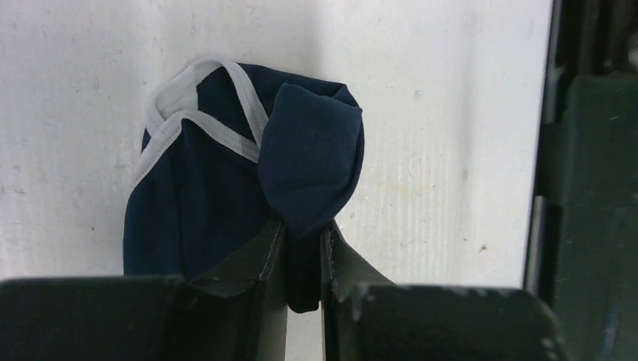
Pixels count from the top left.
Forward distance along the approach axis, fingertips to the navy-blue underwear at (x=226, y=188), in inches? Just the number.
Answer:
0.2
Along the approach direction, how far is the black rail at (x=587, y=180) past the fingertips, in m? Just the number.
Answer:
0.068
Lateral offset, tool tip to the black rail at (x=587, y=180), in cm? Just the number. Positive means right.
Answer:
+19.7
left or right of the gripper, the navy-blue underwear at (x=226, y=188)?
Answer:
left
